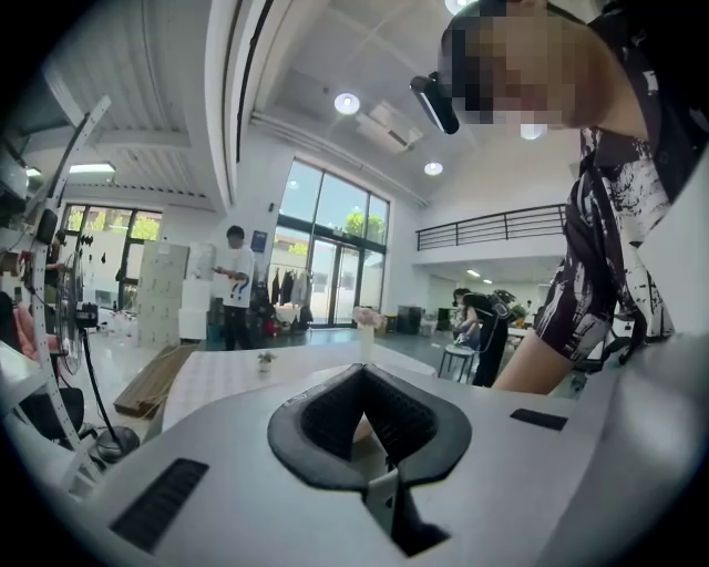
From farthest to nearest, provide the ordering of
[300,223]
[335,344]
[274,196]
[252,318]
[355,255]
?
1. [355,255]
2. [300,223]
3. [274,196]
4. [252,318]
5. [335,344]

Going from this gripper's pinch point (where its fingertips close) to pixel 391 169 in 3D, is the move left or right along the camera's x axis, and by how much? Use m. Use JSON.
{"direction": "right", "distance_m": 1.110}

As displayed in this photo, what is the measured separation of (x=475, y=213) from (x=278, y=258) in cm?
588.6

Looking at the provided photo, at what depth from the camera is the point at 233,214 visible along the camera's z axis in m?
2.93

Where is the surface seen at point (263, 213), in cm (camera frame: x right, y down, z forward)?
(-217.9, -156.6, 333.3)

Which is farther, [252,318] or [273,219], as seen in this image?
[273,219]

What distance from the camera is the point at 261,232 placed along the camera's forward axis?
334.6cm

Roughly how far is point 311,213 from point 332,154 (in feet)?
6.38

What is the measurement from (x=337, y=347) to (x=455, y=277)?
26.736ft

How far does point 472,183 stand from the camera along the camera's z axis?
450.2cm

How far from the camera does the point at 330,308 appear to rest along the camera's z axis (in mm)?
4667

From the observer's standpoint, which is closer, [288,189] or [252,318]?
[252,318]

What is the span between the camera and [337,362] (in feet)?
2.87

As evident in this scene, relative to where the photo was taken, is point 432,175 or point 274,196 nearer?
point 274,196

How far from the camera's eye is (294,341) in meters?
3.25

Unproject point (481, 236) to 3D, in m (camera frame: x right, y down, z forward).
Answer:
(3.702, -1.398, 4.360)

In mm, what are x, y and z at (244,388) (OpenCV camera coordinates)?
(-428, 395, 490)

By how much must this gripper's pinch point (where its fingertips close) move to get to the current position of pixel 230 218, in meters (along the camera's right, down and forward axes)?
(-2.722, -1.399, 2.802)

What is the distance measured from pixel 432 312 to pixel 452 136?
694.0 centimetres

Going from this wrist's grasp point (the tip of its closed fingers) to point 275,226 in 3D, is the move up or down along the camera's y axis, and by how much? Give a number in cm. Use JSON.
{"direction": "up", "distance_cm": 134.2}

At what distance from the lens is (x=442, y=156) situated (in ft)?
15.62

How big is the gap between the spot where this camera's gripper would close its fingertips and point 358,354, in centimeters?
100.1

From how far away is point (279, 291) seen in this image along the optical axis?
338.3cm

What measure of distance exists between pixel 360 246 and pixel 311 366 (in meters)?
4.70

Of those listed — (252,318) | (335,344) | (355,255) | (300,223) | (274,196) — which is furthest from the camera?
(355,255)

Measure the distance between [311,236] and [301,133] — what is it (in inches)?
106.19

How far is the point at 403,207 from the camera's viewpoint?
6.01m
